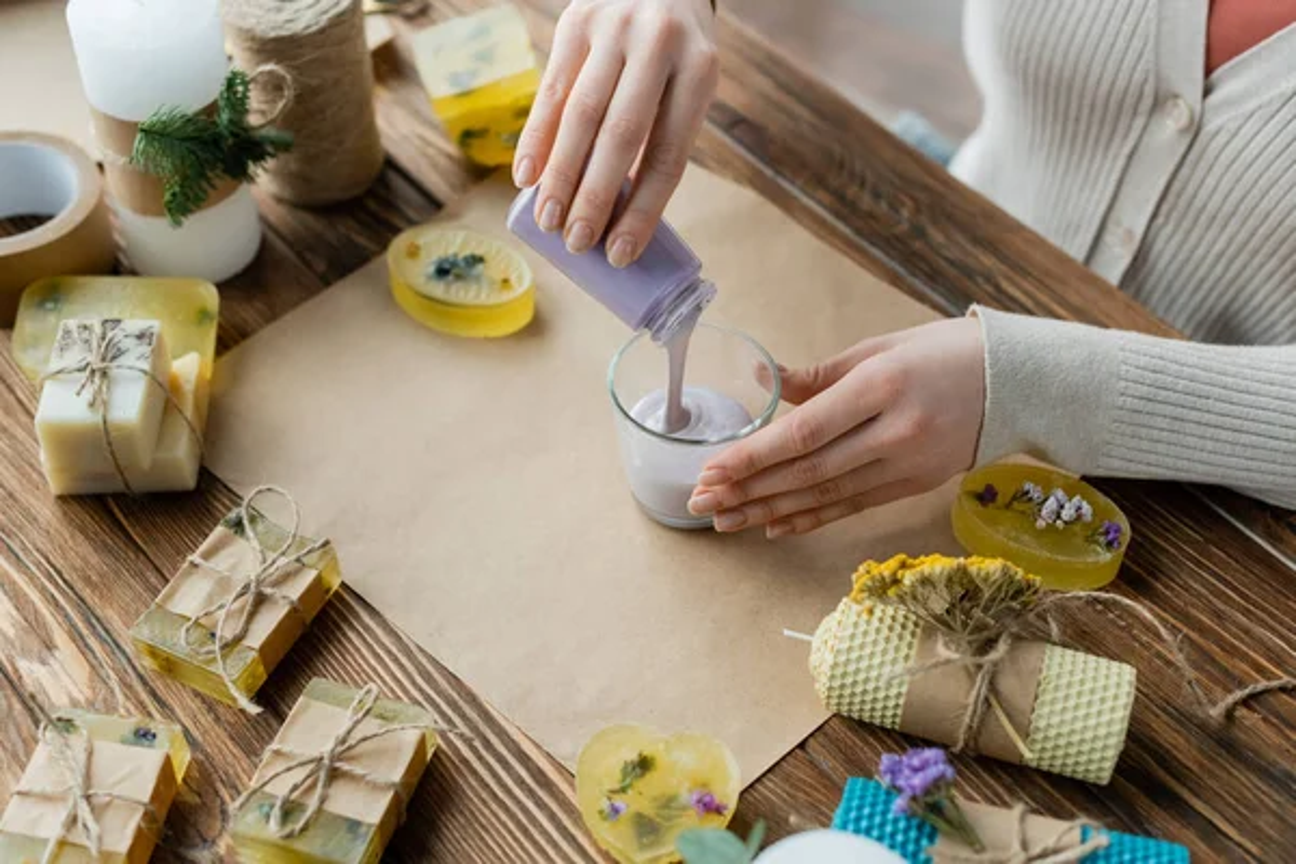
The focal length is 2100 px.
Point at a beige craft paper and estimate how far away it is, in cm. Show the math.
Position in the image: (551, 493)
Opposite edges: (221, 383), (953, 545)
Span in the image = sqrt((953 - 221)**2 + (545 - 383)**2) = 750 px
True span ~ 32.4 cm
Depth = focal length * true span / span in the image = 2100 * 32.4 / 750 = 90.7 cm
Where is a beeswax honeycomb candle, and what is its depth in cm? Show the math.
Position in the image: (1053, 698)
Opposite edges: (811, 651), (1126, 729)
Span in the image = sqrt((1126 - 811)**2 + (729 - 651)**2) = 325 px
True span ~ 12.5 cm
Depth = focal length * true span / span in the image = 2100 * 12.5 / 325 = 80.8 cm
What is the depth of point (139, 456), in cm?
86.9
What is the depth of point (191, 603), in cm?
83.0
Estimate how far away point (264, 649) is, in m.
0.820
